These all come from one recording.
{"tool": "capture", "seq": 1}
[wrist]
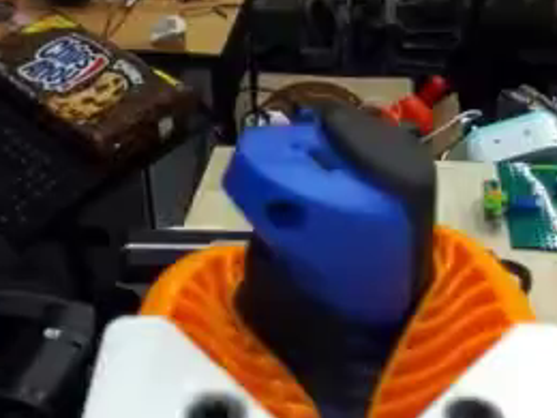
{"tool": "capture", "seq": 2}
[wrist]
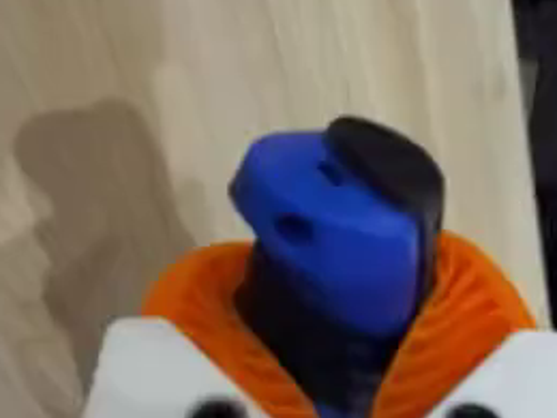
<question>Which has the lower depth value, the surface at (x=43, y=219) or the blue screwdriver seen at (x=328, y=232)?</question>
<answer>The blue screwdriver seen at (x=328, y=232).</answer>
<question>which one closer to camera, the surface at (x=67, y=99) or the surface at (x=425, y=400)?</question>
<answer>The surface at (x=425, y=400).</answer>
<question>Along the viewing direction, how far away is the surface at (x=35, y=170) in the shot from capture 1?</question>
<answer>89cm.</answer>
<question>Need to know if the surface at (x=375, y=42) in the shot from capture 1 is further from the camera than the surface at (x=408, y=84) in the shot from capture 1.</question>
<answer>Yes.</answer>
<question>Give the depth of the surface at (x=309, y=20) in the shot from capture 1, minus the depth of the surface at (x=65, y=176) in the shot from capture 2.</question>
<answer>250cm.</answer>
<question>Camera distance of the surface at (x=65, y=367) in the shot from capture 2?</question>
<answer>25cm.</answer>
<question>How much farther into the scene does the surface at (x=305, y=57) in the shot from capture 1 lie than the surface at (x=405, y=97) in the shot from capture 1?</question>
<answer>151cm.</answer>
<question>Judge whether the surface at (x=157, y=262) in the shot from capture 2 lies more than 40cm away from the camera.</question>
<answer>No.</answer>
